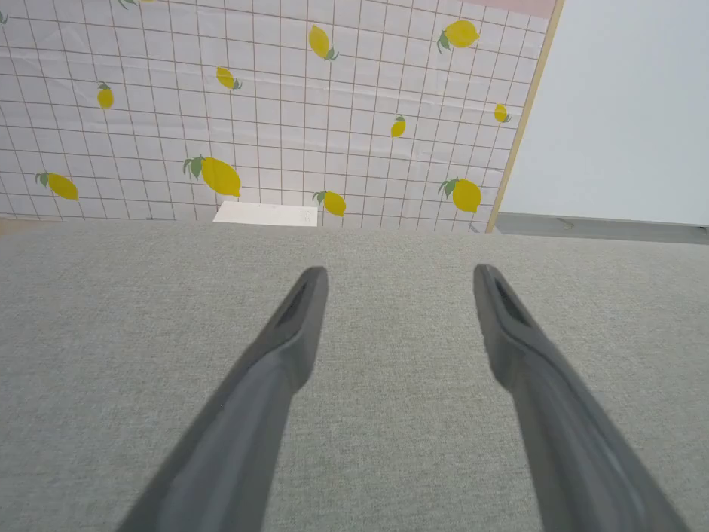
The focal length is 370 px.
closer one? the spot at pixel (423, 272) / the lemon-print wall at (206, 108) The spot at pixel (423, 272)
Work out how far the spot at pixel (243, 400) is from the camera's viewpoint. 68 mm
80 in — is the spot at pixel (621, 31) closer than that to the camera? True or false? True
